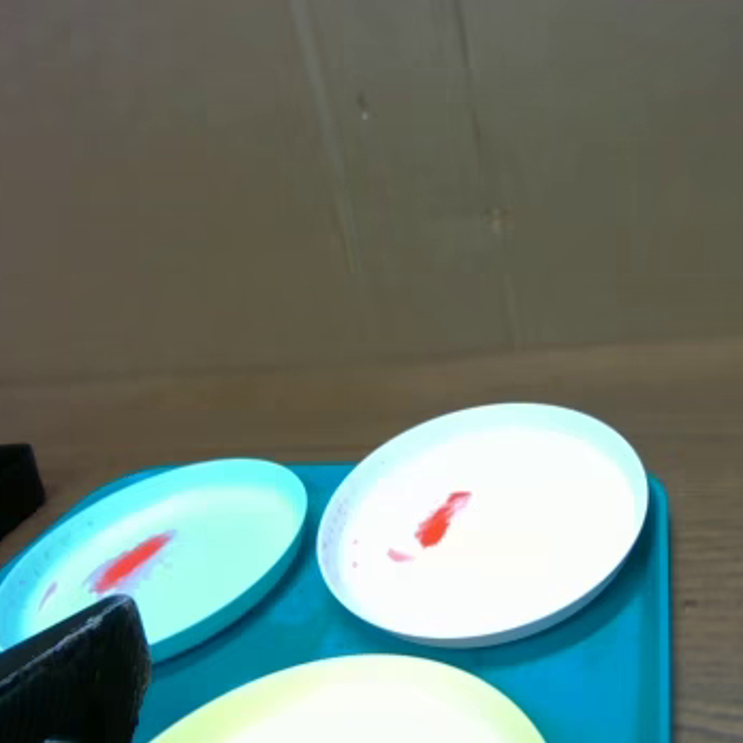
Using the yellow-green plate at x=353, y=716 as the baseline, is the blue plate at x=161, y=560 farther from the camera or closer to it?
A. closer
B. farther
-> B
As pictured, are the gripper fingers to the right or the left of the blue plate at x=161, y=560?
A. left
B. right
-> B
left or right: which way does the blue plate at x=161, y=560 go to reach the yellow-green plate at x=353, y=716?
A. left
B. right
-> B
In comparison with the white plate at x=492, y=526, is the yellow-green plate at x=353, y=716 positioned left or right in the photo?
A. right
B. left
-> B
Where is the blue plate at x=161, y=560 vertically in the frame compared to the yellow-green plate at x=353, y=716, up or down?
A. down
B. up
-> B
